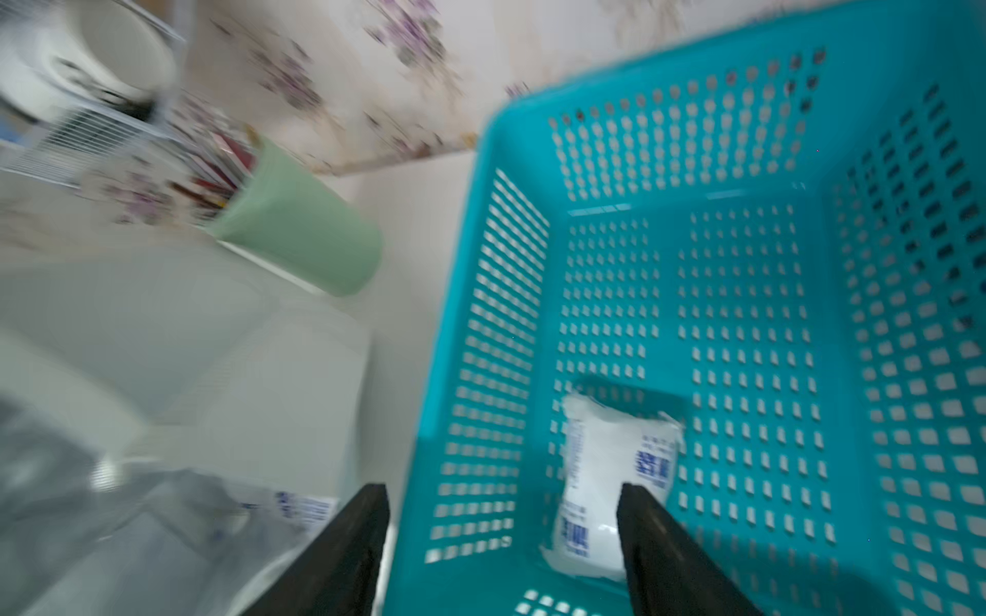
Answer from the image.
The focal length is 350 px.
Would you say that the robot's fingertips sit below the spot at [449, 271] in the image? Yes.
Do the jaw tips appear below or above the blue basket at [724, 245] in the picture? In the picture, the jaw tips are below the blue basket at [724, 245].
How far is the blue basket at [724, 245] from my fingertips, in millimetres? Looks like 260 mm.
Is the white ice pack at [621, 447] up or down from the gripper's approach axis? It's down in the gripper's frame.
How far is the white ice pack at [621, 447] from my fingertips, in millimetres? Looks like 137 mm.
